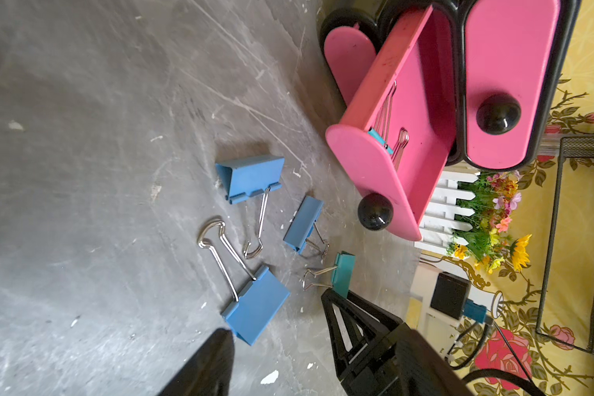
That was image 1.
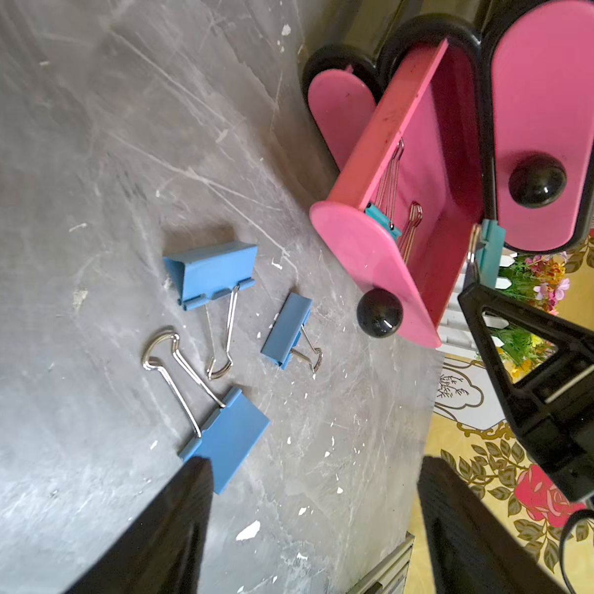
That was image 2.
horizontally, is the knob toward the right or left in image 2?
right

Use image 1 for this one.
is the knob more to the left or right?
right

